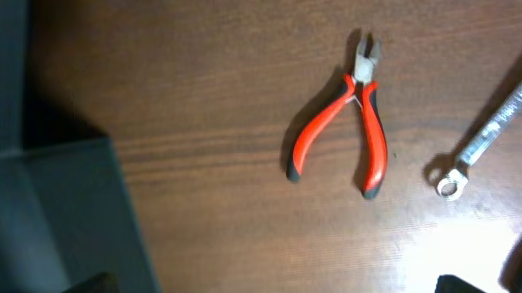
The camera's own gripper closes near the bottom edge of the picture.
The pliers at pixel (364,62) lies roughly 17.2 cm from the fingertips.
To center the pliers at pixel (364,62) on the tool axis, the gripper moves 5.8 cm right and 4.8 cm up.
